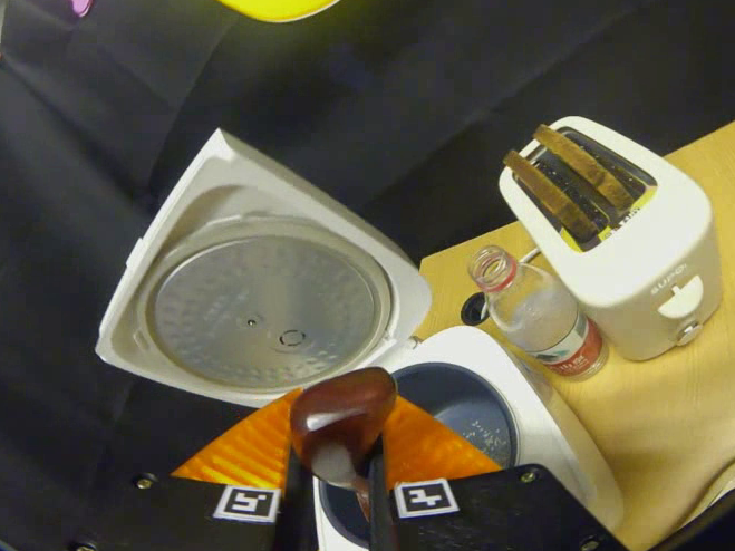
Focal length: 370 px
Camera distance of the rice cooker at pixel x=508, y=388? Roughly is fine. 9 inches.
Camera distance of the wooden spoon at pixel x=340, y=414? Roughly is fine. 4 inches.
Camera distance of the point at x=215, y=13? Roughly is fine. 14 inches.
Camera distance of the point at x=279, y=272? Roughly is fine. 9 inches.
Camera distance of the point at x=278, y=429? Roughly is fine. 5 inches.
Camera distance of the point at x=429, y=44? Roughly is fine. 14 inches.
